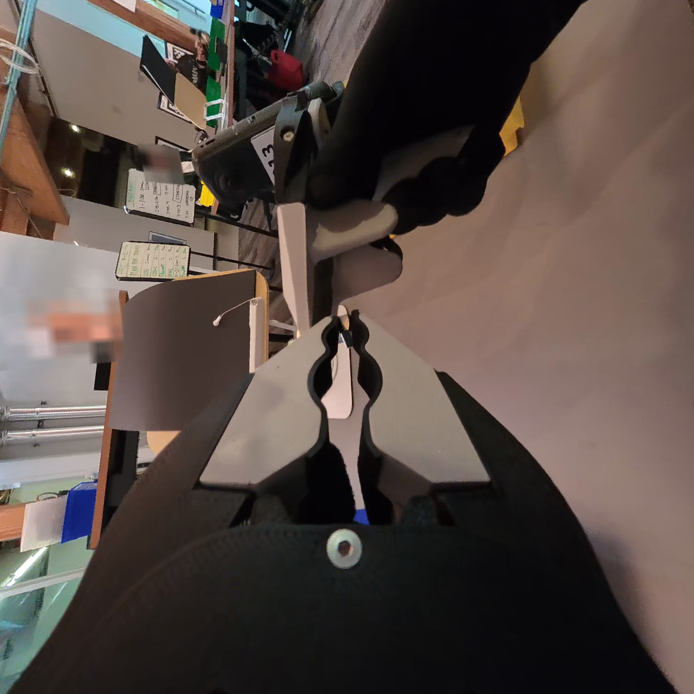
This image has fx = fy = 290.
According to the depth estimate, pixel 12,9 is 414.6 centimeters from the camera.
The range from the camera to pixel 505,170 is 31.7 centimeters.
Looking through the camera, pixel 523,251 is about 29.6 centimeters away.
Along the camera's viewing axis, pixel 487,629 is 4.1 centimeters out.
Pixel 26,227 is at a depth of 457.0 centimeters.
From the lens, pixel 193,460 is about 6.8 centimeters away.
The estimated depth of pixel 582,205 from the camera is 25.5 centimeters.
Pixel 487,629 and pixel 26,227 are 705.2 centimeters apart.
